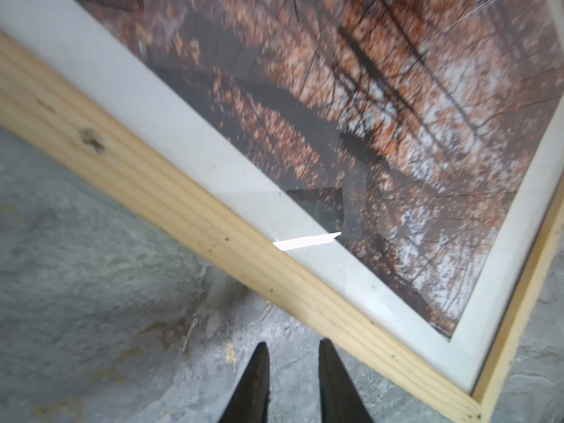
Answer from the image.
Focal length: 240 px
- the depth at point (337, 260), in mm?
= 125
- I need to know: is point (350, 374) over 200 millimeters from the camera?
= no
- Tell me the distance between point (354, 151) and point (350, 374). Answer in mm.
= 128
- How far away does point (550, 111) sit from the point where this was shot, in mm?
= 198
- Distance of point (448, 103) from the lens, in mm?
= 153
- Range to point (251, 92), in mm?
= 107
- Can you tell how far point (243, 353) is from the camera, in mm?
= 119
